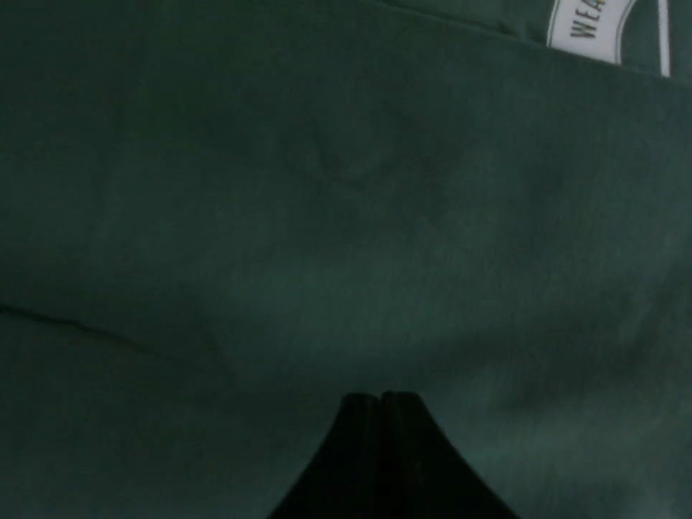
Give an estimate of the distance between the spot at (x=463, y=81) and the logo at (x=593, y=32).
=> 41 mm
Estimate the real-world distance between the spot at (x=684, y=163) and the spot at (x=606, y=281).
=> 44 mm
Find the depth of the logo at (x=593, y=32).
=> 197 mm
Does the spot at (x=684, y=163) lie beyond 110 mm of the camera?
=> yes
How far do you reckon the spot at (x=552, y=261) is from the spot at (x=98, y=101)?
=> 150 mm
